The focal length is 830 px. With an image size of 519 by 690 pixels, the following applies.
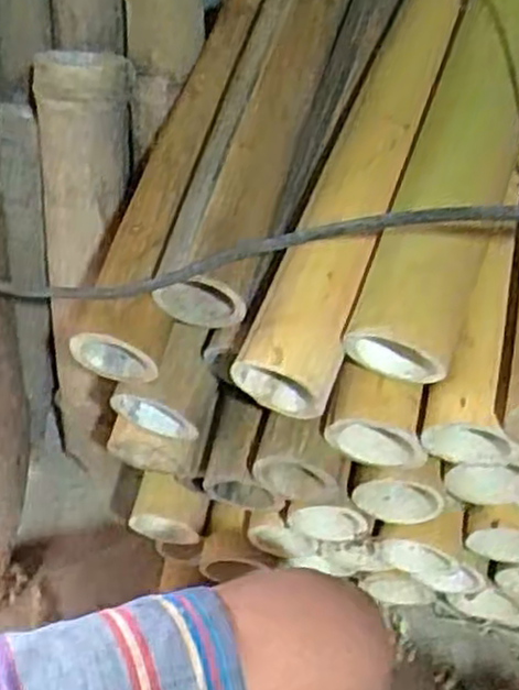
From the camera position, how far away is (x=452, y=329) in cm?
53.5

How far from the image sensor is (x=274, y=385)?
589 mm

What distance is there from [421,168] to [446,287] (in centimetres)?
11.5

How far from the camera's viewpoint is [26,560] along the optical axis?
90.8 cm

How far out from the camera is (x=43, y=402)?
3.009 ft

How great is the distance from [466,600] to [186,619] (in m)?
0.419

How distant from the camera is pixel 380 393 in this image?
1.887ft

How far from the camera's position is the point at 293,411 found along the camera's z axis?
585 mm

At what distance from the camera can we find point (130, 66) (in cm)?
74.3

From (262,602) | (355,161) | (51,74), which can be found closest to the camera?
(262,602)

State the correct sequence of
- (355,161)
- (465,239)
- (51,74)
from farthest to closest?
(51,74) → (355,161) → (465,239)

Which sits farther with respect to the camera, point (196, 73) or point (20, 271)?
point (20, 271)

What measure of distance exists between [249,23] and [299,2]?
0.057 meters

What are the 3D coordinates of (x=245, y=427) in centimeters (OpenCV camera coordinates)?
(-1.2, 6.7, 66.3)

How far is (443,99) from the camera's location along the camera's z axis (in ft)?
2.032

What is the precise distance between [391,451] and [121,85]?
394 millimetres

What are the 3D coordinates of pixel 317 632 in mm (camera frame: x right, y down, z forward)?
(32, 157, 444)

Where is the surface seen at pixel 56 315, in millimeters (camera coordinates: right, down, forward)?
(-204, -30, 834)

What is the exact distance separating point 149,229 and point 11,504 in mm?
409

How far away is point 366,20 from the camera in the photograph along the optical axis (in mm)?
748

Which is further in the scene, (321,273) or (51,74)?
(51,74)

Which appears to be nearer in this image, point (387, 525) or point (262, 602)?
point (262, 602)

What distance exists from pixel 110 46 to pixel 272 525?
0.451 metres
